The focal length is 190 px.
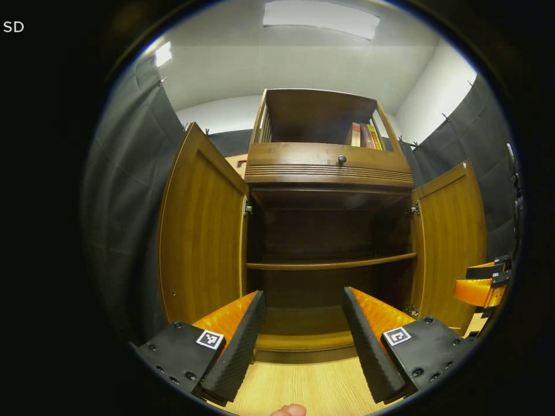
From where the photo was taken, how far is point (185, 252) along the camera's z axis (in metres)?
0.259

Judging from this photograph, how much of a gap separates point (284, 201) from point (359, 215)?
0.429 m

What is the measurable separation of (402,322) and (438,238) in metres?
0.481

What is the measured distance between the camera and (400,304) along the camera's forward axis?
457 mm

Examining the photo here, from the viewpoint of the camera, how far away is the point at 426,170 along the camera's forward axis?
1.181 meters

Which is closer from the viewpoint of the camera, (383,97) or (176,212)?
(176,212)

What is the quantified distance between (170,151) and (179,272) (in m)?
1.320

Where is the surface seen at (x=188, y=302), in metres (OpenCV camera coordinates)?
(-0.147, 0.165, 0.230)

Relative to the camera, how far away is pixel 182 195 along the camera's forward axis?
0.861 ft

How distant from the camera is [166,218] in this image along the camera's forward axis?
0.224m

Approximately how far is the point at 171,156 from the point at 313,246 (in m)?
1.244

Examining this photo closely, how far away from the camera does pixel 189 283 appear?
250 mm

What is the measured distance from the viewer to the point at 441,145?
39.20 inches

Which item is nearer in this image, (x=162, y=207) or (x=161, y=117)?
(x=162, y=207)

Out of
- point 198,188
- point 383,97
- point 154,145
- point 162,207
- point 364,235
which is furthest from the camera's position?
point 383,97

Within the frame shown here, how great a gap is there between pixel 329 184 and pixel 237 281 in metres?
0.369

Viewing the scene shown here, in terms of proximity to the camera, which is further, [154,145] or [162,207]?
[154,145]

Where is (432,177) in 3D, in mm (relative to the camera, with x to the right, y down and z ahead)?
(1276, -308, 1112)

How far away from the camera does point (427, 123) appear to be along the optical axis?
1.362m

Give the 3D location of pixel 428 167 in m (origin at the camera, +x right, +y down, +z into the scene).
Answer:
(1.287, -0.419, 1.167)

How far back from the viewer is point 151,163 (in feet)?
3.268

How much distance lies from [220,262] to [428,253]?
54.4cm

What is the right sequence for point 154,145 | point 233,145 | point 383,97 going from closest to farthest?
point 154,145 < point 233,145 < point 383,97
